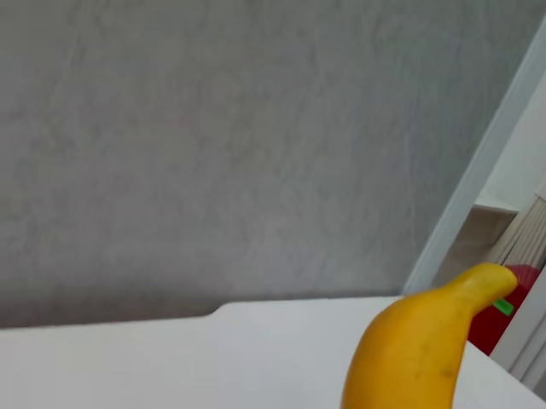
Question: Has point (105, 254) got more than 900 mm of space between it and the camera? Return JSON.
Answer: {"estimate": false}

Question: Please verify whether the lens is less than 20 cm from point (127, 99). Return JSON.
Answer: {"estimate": false}

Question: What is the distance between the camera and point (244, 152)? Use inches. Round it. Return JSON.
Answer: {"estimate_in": 21}

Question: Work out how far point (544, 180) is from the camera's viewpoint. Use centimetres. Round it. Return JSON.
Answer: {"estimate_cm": 194}

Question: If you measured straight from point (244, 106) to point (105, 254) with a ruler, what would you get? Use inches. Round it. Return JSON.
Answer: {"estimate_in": 8}

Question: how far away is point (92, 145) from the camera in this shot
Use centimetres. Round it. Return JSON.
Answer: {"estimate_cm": 43}

